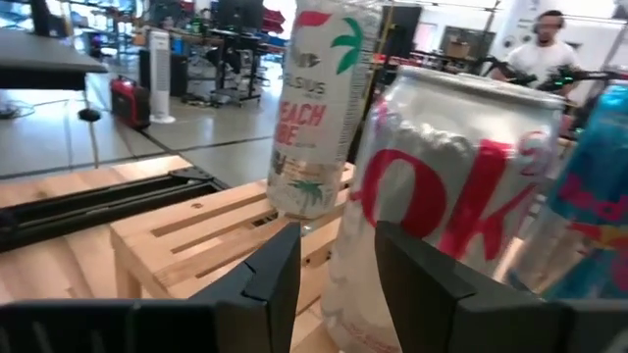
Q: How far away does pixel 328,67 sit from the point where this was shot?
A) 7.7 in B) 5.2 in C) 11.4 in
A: A
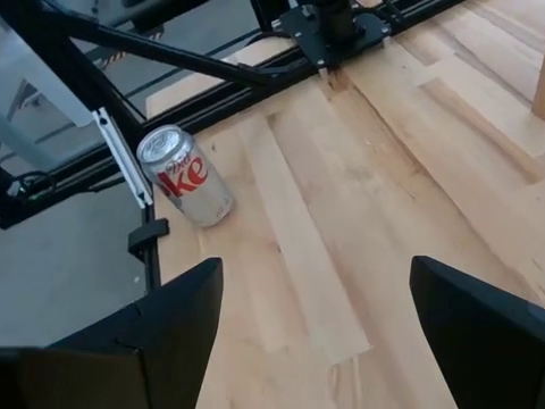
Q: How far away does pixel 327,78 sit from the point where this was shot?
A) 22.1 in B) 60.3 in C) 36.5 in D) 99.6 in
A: A
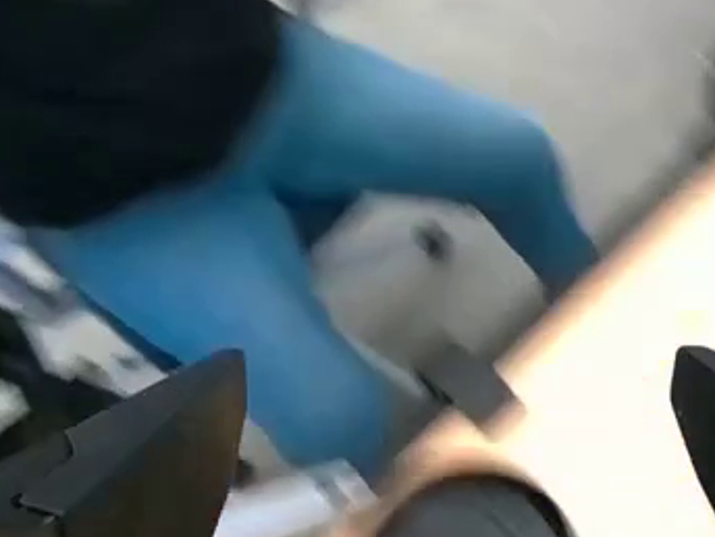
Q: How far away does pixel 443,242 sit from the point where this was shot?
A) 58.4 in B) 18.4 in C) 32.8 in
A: A
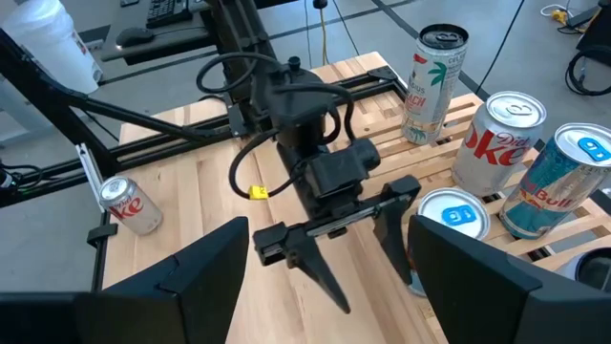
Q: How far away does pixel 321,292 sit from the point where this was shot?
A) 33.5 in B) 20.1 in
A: B
